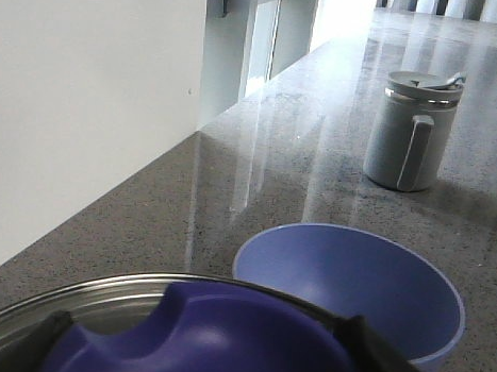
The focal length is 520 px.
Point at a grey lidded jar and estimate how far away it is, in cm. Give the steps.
Pixel: (409, 129)
Opposite edges: (377, 116), (447, 137)
Apparent span = √((447 - 377)² + (137 - 116)²) = 73 px
True span ≈ 7.9 cm
Distance from the camera = focal length · true span / apparent span = 520 · 7.9 / 73 = 56.3 cm
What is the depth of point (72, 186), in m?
0.485
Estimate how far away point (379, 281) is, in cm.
40.2
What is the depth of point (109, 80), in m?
0.487
